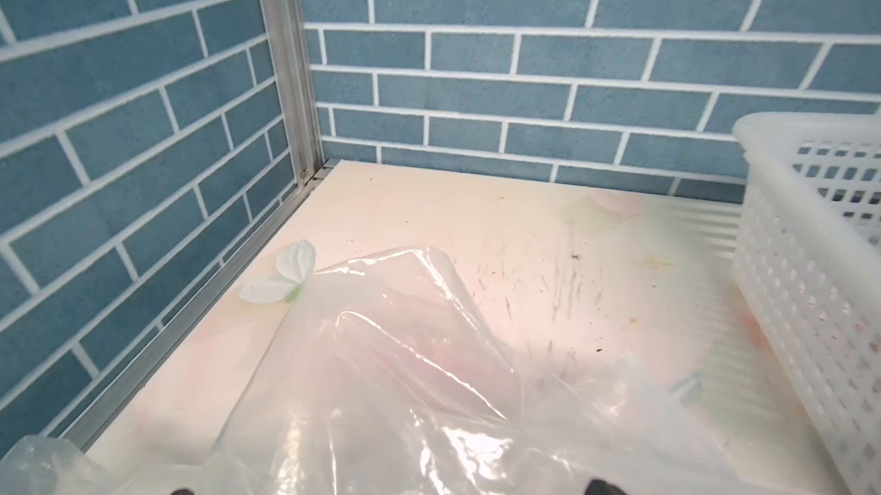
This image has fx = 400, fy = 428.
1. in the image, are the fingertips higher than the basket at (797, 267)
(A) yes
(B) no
(B)
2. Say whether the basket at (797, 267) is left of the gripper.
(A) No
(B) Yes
(A)
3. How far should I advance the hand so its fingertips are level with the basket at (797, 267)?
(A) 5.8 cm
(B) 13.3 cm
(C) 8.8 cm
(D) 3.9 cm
(B)
